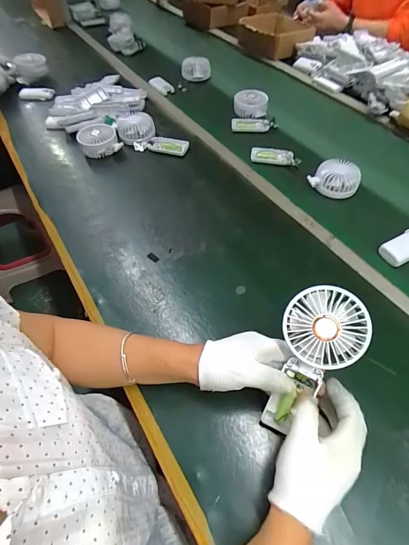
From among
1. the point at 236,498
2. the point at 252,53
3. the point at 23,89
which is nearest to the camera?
the point at 236,498

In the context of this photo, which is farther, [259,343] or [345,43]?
[345,43]

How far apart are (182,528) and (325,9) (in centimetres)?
143.5

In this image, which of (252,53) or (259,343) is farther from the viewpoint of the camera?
(252,53)

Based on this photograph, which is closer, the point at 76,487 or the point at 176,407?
the point at 76,487

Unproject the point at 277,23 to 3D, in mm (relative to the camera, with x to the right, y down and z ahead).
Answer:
(235, -806, 1023)

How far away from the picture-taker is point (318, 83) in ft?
3.057

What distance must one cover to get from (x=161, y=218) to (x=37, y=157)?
1.218 feet

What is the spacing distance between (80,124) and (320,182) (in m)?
0.566

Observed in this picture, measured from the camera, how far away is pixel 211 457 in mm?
388

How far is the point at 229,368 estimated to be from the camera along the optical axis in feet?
1.187

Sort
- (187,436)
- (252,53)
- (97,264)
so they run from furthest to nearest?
(252,53) → (97,264) → (187,436)

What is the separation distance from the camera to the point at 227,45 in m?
1.086

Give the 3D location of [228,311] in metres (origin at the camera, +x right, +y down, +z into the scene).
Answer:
(0.037, 0.062, 0.496)

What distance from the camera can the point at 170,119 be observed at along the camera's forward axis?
2.673 ft

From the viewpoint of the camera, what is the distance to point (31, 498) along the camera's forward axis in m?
0.214

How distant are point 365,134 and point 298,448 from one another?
0.816 metres

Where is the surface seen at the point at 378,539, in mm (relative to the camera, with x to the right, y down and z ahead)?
(183, 281, 332)

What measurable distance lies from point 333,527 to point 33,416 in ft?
1.082

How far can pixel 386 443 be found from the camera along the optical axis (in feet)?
1.272

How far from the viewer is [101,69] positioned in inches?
40.65

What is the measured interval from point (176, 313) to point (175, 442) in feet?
0.588

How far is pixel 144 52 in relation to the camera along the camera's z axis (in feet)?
3.358
